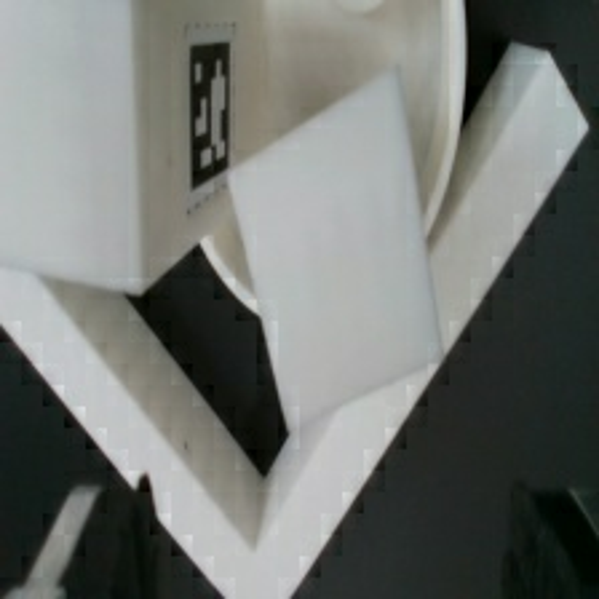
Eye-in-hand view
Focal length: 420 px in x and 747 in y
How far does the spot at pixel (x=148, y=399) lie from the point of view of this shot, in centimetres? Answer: Approx. 17.5 centimetres.
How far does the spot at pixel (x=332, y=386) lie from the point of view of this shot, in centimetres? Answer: Approx. 9.3 centimetres.
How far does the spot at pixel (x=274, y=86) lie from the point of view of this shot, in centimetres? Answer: Approx. 16.3 centimetres.
